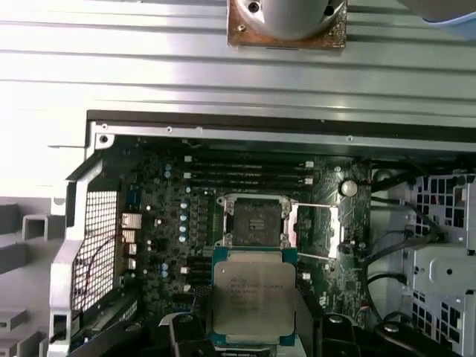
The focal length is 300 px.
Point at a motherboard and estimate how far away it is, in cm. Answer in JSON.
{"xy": [194, 200], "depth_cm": 37.1}
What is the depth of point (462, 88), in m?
0.399
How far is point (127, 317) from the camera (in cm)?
32.8
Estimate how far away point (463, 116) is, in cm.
39.8
